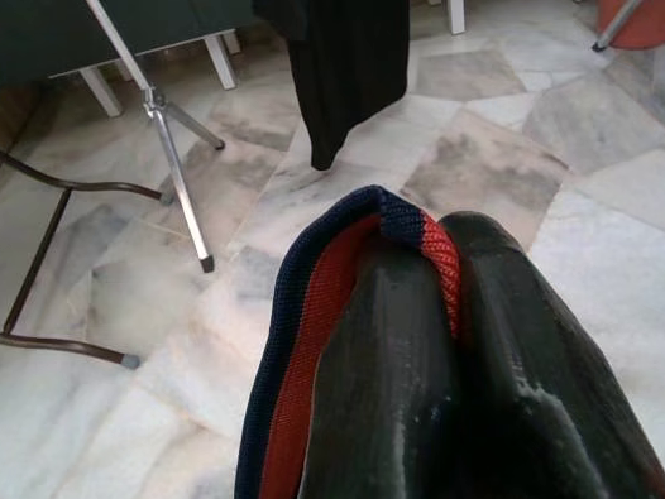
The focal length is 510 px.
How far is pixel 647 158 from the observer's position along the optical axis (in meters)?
1.030

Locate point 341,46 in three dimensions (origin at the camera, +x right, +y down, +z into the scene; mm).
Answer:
(19, -401, 1004)

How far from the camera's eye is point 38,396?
990mm

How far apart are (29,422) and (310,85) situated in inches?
31.37

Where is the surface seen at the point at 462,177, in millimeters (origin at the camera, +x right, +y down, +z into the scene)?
(284, -158, 1117)

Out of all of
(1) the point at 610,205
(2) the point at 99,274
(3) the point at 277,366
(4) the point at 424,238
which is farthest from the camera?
(2) the point at 99,274

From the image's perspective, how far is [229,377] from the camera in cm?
92.0

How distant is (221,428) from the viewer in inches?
33.93

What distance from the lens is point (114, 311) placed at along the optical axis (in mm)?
1087

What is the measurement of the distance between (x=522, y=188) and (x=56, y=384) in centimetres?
99.5

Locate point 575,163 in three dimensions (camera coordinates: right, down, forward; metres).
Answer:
(0.515, -0.182, 1.065)

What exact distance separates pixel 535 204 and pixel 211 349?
2.263 feet

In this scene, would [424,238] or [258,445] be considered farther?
[258,445]

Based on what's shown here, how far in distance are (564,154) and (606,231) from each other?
232 millimetres

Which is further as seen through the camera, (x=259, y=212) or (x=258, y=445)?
(x=259, y=212)

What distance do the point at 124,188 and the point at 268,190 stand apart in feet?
1.121

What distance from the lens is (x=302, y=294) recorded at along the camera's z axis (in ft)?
0.300

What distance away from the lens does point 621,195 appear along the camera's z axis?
38.73 inches

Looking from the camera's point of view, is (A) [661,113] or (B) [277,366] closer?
(B) [277,366]

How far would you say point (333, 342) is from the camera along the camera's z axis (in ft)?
0.218

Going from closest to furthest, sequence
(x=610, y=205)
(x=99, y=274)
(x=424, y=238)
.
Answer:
(x=424, y=238)
(x=610, y=205)
(x=99, y=274)

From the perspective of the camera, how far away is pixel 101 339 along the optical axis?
41.13 inches

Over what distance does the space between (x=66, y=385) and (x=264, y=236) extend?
1.559 feet
